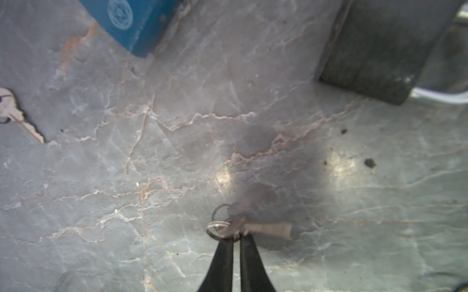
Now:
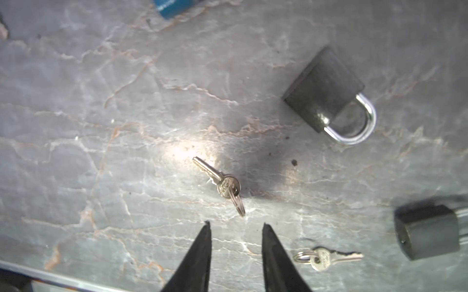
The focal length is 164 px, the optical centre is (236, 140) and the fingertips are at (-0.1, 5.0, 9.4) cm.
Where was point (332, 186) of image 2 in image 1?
[458, 180]
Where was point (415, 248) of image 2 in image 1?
out of view
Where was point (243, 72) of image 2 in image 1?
[248, 71]
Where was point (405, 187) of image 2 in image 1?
out of view
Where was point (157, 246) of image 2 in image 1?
out of view
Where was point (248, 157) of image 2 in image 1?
[295, 177]
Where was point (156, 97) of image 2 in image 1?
[166, 144]
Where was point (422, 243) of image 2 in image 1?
out of view
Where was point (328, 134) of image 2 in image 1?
[419, 100]
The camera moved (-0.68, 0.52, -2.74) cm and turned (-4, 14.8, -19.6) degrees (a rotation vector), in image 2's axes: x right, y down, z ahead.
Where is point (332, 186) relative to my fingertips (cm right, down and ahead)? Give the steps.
Same point in image 1: (458, 180)
Lens distortion: small, but non-square pixels can throw off triangulation
Estimated depth: about 11.3 cm
Right of the camera: about 6.6 cm
Down from the camera: about 3.0 cm
Offset = (right, down, depth) - fingertips = (6.6, 3.0, 11.3) - (-0.1, 5.0, 9.4) = (6.7, -2.0, 1.9) cm
Between the fingers? no
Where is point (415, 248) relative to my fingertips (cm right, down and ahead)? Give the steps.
Same point in image 1: out of view, so can't triangulate
Estimated depth: about 10.7 cm
Right of the camera: about 11.7 cm
Down from the camera: about 6.6 cm
Offset = (right, down, depth) - fingertips = (11.7, 6.6, 10.7) - (-0.1, 5.0, 9.4) = (11.8, 1.6, 1.3) cm
Between the fingers? no
